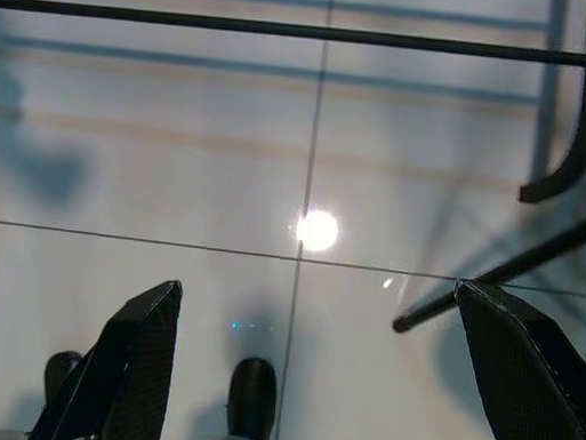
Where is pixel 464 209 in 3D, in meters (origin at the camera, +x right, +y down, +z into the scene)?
(0.243, -0.014, 0.662)

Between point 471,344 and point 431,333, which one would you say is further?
point 431,333

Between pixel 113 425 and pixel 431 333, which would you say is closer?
pixel 113 425

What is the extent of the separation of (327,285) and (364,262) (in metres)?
0.062

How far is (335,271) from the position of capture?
65.5 cm

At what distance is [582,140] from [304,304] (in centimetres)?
40.3

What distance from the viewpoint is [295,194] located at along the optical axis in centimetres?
66.7

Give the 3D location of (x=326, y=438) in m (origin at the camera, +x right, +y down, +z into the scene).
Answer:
(0.046, 0.301, 0.627)

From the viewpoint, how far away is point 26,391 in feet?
2.072

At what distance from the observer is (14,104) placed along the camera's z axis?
27.45 inches

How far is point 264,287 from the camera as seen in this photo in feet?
2.141

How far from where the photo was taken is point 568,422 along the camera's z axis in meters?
0.070

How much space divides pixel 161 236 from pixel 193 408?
0.809 feet

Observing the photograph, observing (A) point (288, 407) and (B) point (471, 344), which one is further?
(A) point (288, 407)

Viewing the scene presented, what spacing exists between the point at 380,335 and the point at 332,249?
13.8 cm

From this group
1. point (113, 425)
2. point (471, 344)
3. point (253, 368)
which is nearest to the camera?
point (113, 425)

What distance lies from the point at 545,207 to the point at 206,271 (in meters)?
0.488

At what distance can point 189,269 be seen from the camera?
2.151 feet

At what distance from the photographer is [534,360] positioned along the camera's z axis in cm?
8.0

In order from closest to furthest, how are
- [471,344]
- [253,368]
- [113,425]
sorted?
[113,425] → [471,344] → [253,368]

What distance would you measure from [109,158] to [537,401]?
2.255 ft

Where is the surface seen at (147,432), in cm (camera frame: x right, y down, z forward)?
(-2.7, 3.9, 8.3)

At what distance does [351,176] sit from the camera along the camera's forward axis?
0.670 m
